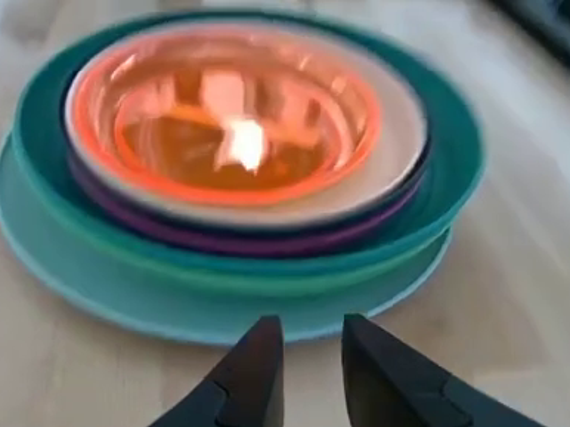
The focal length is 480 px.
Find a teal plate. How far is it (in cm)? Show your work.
Position in the image: (40, 141)
Endpoints: (14, 147), (482, 143)
Size in pixels = √((482 - 14)² + (147 - 143)²) = 468 px
Actual size ≈ 23.5 cm
Depth = focal length × actual size / size in pixels = 480 × 23.5 / 468 = 24.1 cm
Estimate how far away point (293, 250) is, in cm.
19.9
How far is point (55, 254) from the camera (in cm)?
22.2
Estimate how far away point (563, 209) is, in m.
0.307
